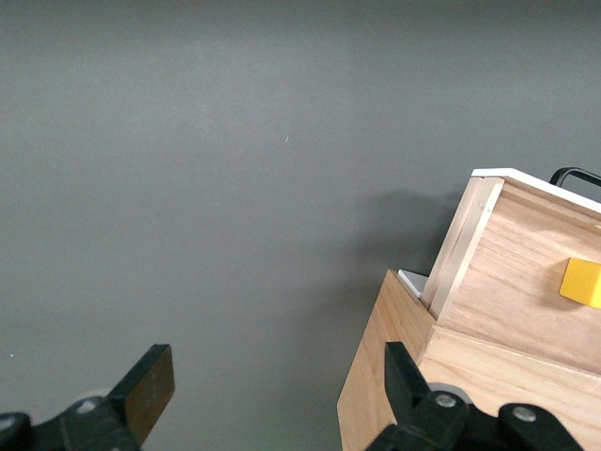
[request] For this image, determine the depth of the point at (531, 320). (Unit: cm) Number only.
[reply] 48.2
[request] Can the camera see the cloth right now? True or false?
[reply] false
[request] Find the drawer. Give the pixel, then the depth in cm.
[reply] (507, 273), 47.1cm
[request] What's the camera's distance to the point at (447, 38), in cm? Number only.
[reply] 50.6
